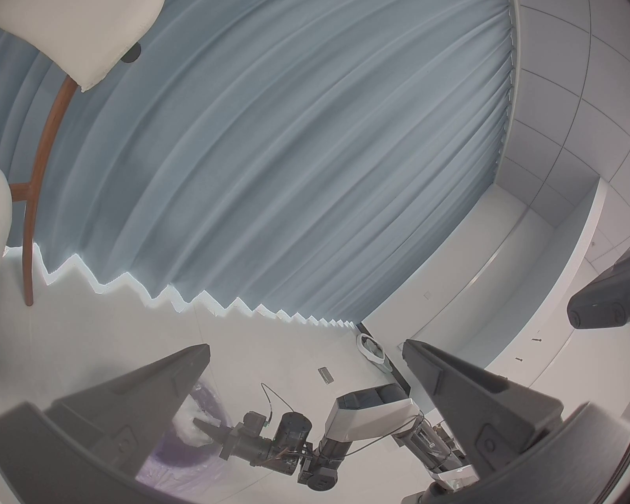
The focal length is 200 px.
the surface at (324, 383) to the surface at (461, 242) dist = 222.3 cm.
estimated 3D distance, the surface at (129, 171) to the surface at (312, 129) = 57.6 cm.
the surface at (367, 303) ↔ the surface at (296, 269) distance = 133.0 cm.
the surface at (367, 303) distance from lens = 211.6 cm.
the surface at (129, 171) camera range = 38.8 cm.
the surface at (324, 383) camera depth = 113.0 cm.
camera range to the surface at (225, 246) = 71.5 cm.
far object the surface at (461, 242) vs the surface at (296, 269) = The surface at (461, 242).
